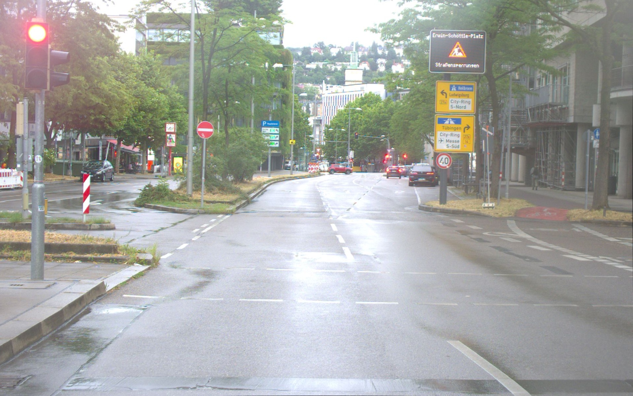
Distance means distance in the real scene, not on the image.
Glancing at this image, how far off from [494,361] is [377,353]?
106cm

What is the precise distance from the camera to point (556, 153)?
3051 inches

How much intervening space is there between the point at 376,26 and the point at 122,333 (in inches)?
1509

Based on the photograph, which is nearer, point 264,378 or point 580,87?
point 264,378

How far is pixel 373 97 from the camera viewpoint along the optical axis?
43.0m

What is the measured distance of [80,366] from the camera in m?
9.02

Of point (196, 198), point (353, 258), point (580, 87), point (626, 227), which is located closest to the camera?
point (353, 258)

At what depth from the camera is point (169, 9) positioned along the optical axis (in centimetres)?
4760

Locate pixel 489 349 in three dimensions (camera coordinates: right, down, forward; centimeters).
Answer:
(155, 136, 998)

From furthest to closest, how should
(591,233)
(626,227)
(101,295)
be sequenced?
(626,227)
(591,233)
(101,295)

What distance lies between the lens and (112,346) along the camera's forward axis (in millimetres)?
10048

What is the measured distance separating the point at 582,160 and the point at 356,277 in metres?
60.0

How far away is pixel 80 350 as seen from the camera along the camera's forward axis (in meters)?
9.78

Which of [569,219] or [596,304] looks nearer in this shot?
[596,304]

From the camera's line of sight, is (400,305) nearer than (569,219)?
Yes

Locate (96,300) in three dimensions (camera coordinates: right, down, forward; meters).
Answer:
(-2.39, 1.16, 12.38)

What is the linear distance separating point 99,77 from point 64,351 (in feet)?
212

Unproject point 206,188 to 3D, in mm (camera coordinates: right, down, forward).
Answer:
(-4707, -227, 49130)

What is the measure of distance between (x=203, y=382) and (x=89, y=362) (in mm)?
1239

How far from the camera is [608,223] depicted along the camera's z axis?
3441 cm

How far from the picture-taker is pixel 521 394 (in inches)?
316

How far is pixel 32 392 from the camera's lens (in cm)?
796

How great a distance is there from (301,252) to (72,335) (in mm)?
10847
